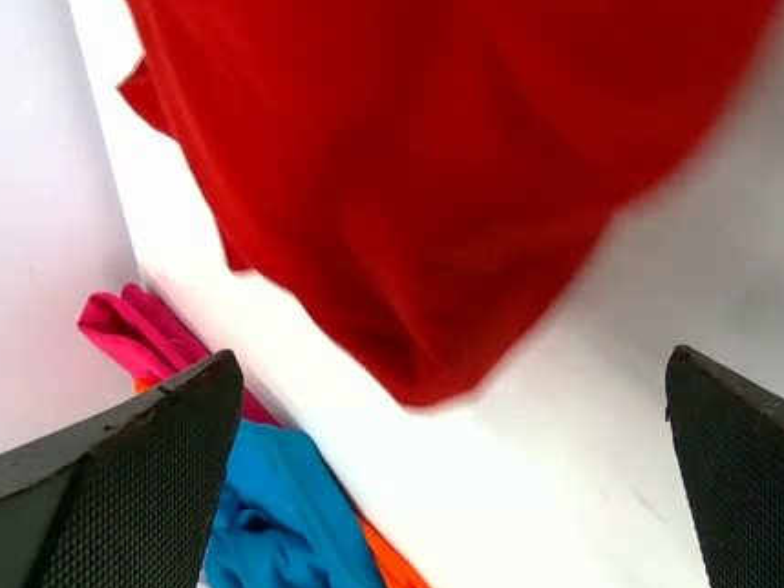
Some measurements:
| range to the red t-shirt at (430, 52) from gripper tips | 6 centimetres. |
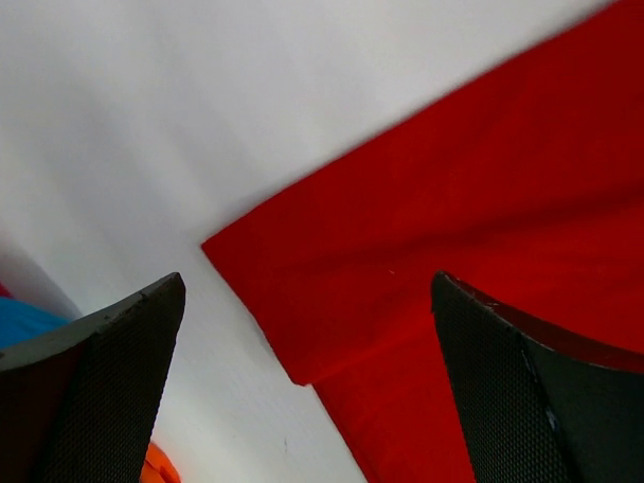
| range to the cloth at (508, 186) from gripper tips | 13 centimetres. |
